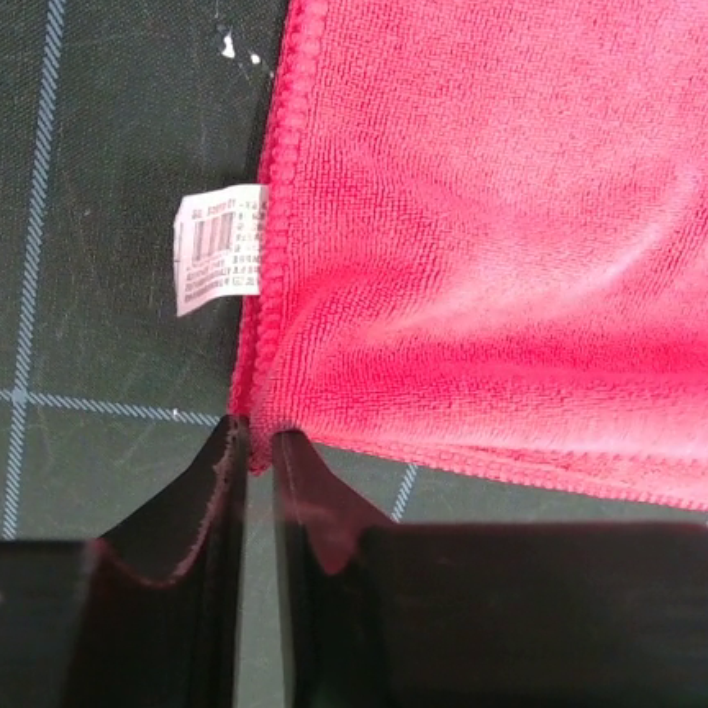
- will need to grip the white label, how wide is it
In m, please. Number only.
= 0.019
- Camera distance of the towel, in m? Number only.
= 0.145
